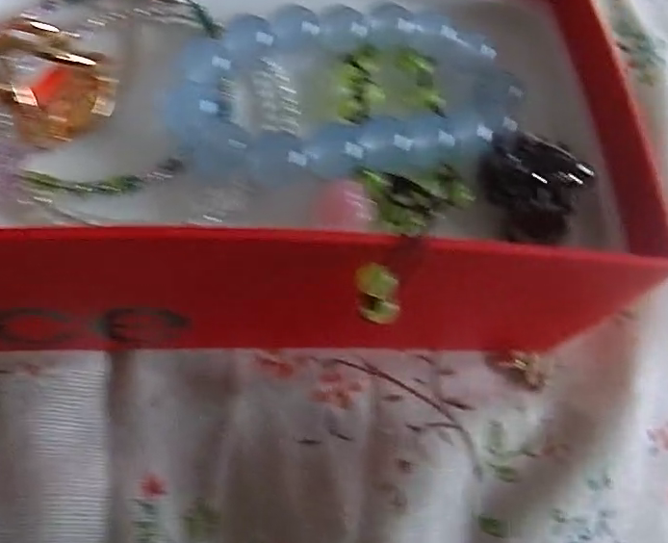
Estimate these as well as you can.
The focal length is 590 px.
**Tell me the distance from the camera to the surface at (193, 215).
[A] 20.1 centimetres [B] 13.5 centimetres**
B

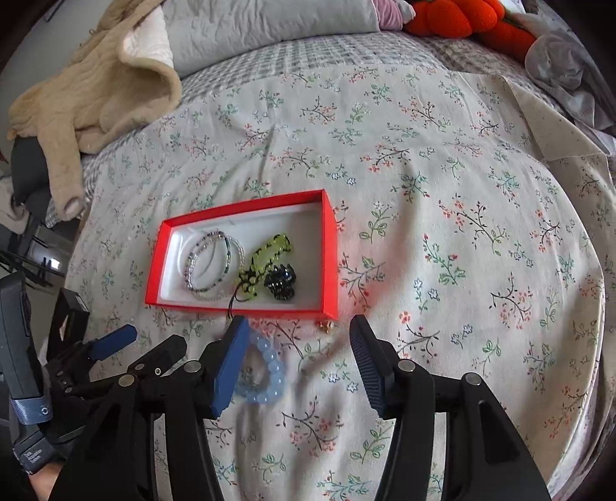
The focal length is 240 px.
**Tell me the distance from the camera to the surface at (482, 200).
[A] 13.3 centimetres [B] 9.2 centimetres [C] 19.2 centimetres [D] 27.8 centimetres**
C

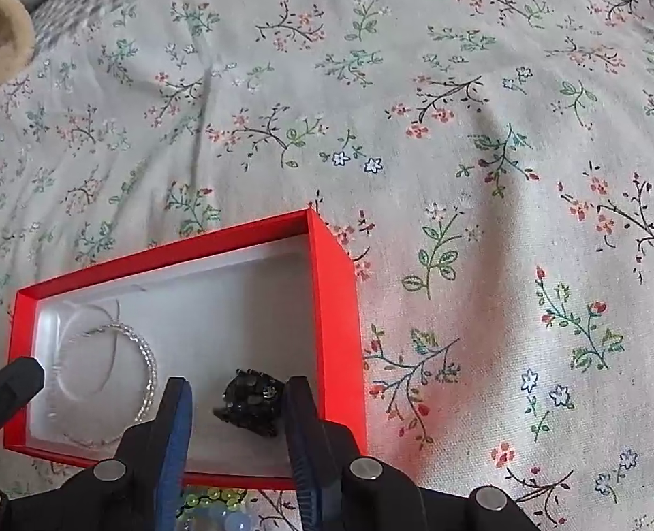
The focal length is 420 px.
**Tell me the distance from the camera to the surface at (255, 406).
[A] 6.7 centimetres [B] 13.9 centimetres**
B

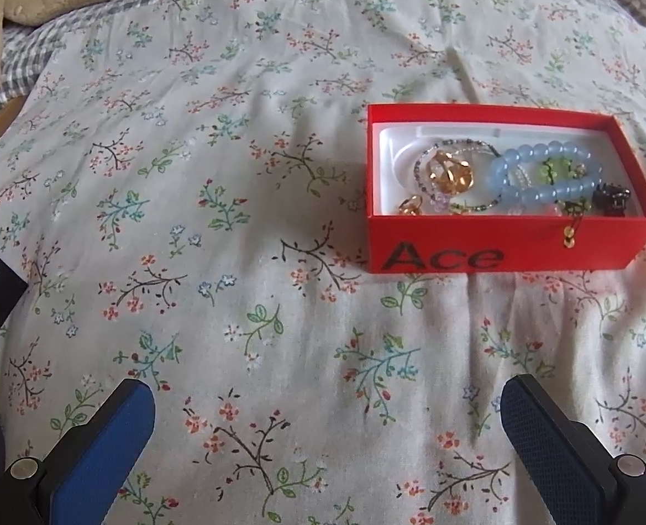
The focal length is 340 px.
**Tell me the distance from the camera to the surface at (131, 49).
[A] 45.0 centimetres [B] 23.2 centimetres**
A

